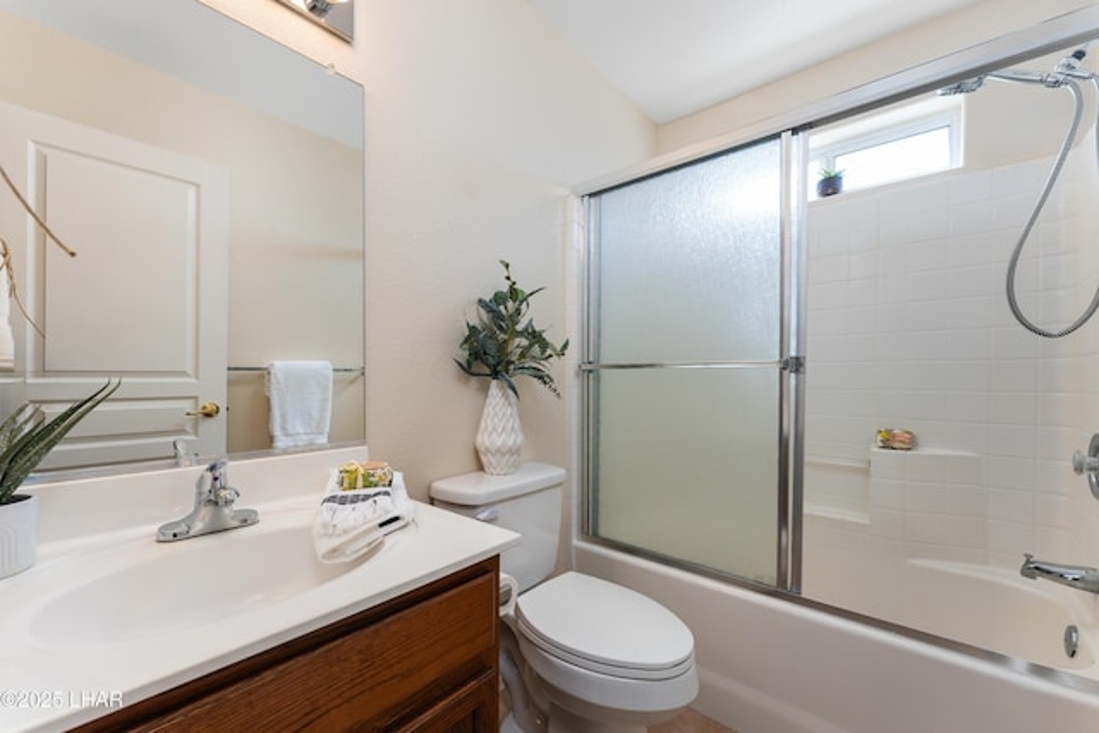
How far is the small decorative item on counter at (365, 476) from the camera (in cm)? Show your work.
Endpoints: (337, 477), (393, 473)
True size ≈ 11.7 cm
Apparent size = √((393 - 337)² + (477 - 473)²) = 56 px
Focal length ≈ 460 px
Depth = focal length × true size / apparent size = 460 × 11.7 / 56 = 96.1 cm
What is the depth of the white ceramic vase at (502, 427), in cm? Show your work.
Endpoints: (503, 381), (490, 475)
True size ≈ 28.8 cm
Apparent size = √((503 - 490)² + (475 - 381)²) = 95 px
Depth = focal length × true size / apparent size = 460 × 28.8 / 95 = 139.5 cm
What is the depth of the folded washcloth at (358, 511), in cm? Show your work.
Endpoints: (315, 516), (413, 516)
True size ≈ 16.8 cm
Apparent size = 413 - 315 = 98 px
Depth = focal length × true size / apparent size = 460 × 16.8 / 98 = 78.9 cm
